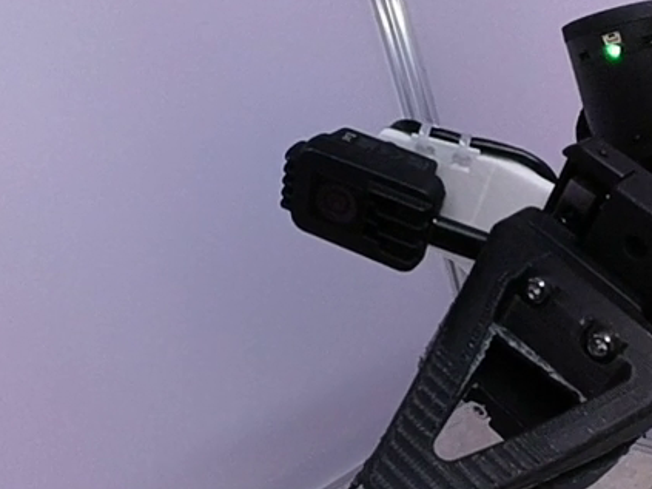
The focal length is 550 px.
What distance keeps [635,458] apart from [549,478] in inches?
18.95

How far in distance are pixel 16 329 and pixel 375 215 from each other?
45.4 cm

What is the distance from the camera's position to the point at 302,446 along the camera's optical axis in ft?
2.076

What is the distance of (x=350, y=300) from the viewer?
666 mm

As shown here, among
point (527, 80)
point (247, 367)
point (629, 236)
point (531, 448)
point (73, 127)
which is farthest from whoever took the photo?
point (247, 367)

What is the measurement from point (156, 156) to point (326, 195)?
0.417m

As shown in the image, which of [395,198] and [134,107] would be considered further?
[134,107]

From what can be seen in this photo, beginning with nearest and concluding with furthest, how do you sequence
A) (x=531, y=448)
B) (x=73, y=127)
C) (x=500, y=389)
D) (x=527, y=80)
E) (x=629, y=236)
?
1. (x=531, y=448)
2. (x=629, y=236)
3. (x=500, y=389)
4. (x=73, y=127)
5. (x=527, y=80)

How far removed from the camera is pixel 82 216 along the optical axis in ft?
1.683

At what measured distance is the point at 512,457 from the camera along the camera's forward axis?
0.333 ft

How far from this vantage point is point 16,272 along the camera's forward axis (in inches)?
18.92

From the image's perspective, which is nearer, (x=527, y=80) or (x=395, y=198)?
(x=395, y=198)

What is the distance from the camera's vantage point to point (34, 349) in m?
0.488

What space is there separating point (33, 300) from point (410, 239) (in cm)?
45.1

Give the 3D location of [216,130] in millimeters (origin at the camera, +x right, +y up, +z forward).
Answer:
(-121, 124, 582)

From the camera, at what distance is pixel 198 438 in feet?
1.872

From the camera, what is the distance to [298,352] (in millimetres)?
631

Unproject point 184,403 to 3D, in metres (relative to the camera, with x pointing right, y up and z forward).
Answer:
(-0.157, -0.170, 0.564)

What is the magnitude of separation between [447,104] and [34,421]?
607 millimetres

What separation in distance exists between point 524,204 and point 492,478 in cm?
9.6

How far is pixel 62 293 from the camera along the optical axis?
50.3cm

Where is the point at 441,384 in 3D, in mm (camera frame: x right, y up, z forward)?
(24, -30, 112)

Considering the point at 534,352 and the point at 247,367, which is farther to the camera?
the point at 247,367
